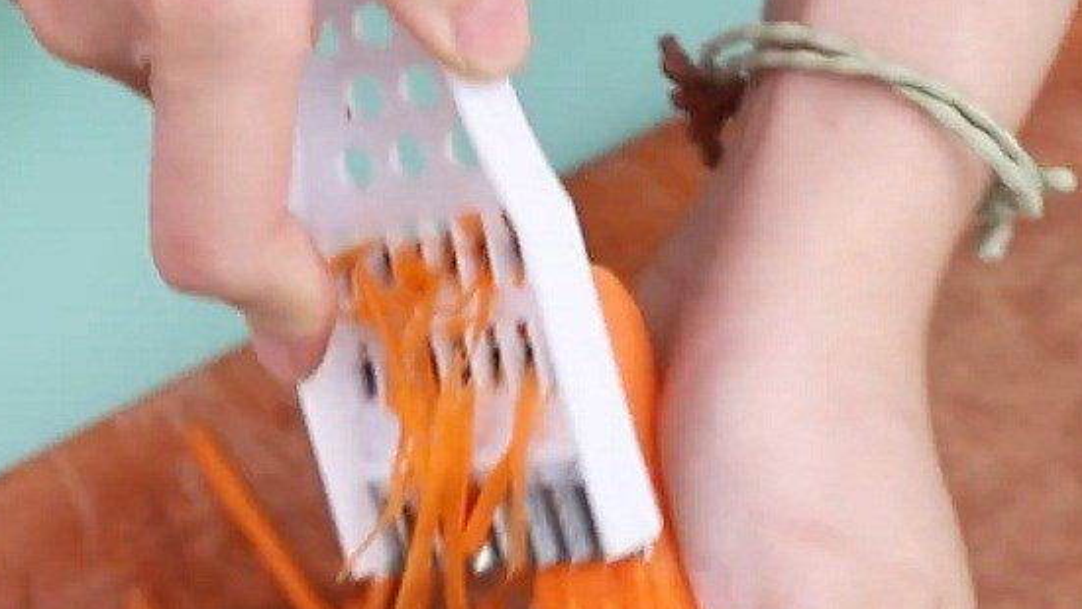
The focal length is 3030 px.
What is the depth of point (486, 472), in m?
0.46
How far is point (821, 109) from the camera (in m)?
0.50
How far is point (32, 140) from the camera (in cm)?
66.5
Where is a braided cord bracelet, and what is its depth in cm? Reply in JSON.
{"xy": [843, 59], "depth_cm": 49.4}
